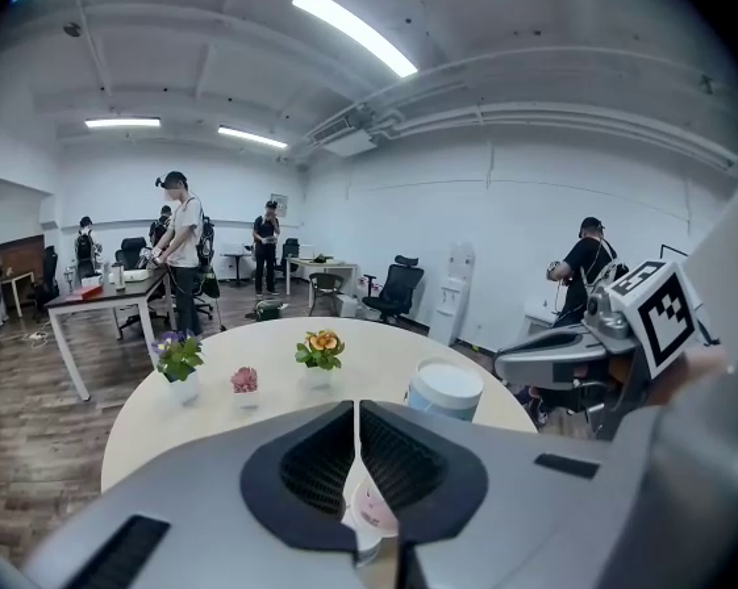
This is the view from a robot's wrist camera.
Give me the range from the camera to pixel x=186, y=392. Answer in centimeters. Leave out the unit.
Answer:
28.8
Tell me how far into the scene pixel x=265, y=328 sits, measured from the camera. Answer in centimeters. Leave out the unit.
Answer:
69.9
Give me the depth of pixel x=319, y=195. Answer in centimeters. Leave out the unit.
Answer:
440.5
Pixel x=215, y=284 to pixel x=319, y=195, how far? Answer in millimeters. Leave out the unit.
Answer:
3568
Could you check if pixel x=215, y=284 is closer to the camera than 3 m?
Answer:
yes
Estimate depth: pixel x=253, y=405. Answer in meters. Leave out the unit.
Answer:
0.336
